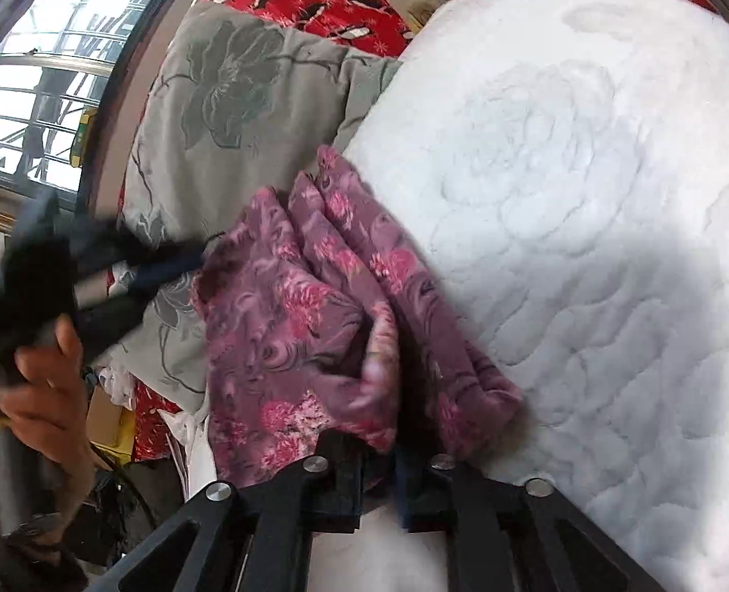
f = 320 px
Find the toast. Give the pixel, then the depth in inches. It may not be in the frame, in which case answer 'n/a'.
n/a

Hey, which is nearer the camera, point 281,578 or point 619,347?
point 281,578

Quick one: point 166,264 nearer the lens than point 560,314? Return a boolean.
False

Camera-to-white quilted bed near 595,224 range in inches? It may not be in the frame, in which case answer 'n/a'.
3

